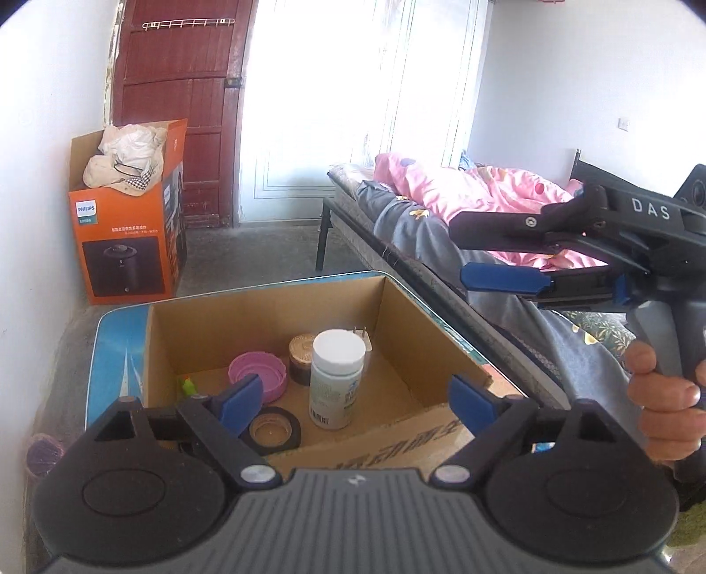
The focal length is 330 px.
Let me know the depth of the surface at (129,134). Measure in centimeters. ~102.6 cm
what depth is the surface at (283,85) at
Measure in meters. ~1.647 m
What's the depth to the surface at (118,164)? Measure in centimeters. ~95.4 cm
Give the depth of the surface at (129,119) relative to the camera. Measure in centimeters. ~137.2 cm
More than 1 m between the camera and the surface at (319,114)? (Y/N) Y
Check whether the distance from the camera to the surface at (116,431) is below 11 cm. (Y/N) Y
